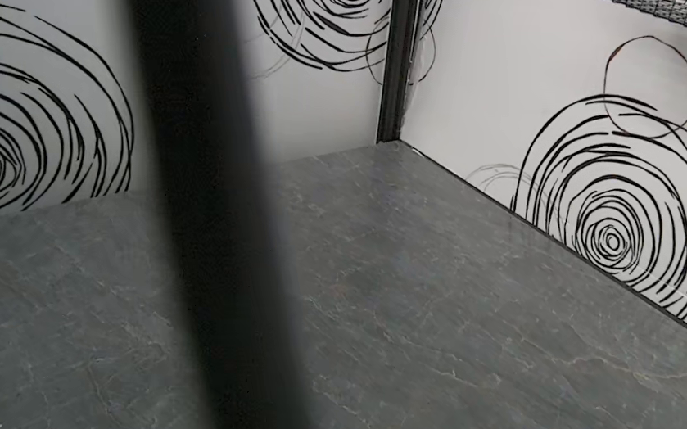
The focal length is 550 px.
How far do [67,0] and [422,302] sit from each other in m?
0.485

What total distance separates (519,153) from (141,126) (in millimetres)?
500

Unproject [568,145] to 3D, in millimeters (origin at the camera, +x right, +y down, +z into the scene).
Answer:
(306, -87, 695)

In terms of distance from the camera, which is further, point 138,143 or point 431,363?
point 138,143

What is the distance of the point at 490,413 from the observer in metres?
0.454

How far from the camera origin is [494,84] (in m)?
0.787

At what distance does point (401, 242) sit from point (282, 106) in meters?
0.306

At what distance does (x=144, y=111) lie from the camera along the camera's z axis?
74.7 cm

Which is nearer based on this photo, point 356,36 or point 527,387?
point 527,387

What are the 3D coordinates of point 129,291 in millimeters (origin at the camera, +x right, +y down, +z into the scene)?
(-181, 60, 559)

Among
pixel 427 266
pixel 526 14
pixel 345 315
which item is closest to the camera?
pixel 345 315

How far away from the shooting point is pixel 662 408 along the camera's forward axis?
459mm

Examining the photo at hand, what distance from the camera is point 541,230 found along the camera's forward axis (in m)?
0.742

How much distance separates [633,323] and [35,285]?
0.572 metres

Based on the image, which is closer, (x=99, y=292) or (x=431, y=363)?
(x=431, y=363)

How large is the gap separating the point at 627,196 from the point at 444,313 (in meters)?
0.287

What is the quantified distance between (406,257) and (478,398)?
0.196m

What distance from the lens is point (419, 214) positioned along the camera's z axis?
2.333 ft

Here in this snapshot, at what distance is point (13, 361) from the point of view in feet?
1.598

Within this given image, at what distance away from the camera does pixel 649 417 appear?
452 mm

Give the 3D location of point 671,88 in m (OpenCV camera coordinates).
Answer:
(0.379, -0.135, 0.560)

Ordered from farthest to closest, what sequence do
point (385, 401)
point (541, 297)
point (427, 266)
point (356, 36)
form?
point (356, 36), point (427, 266), point (541, 297), point (385, 401)

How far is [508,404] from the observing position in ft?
1.513
